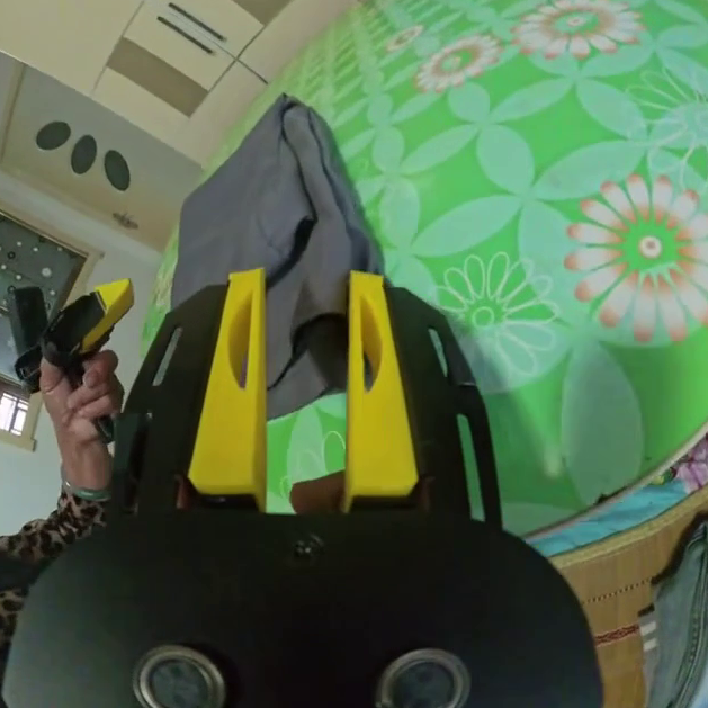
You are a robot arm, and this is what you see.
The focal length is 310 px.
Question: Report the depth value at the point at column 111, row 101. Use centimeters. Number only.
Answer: 78.2

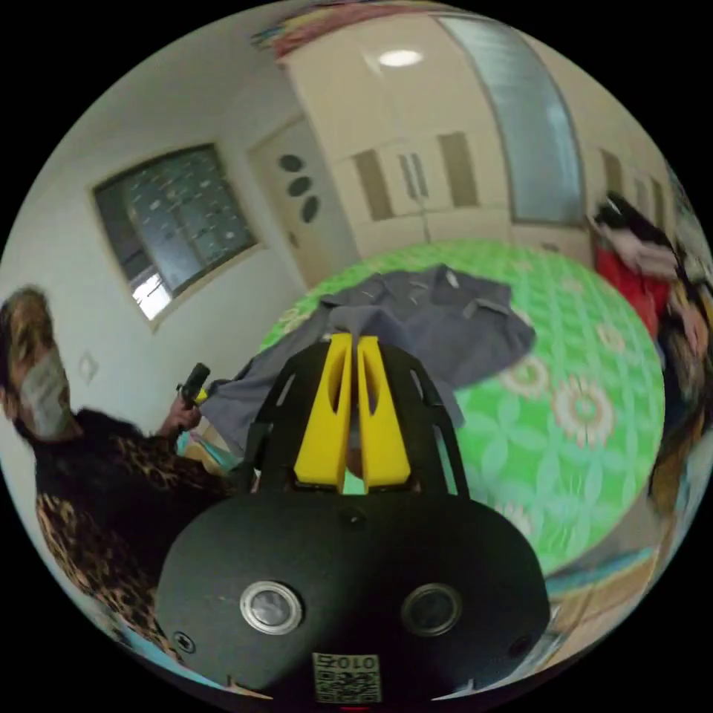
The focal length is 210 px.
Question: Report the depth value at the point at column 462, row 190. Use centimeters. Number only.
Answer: 83.4

